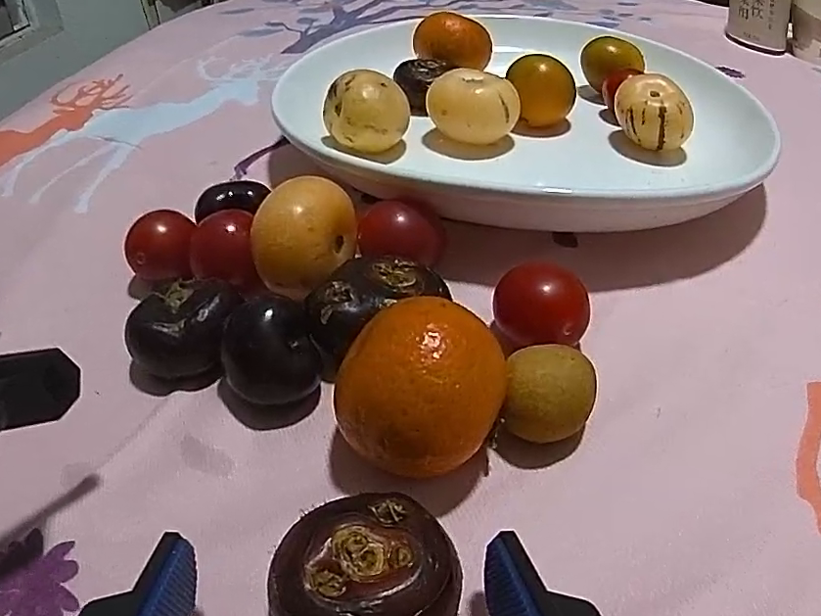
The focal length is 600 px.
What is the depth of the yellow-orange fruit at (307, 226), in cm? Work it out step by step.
Physical size ≈ 4.1 cm
Opposite edges: (258, 272), (346, 192)
Size in pixels = √((346 - 258)² + (272 - 192)²) = 119 px
Distance = focal length × physical size / size in pixels = 600 × 4.1 / 119 = 20.7 cm
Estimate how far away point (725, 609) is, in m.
0.12
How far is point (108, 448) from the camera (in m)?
0.18
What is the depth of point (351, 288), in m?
0.18
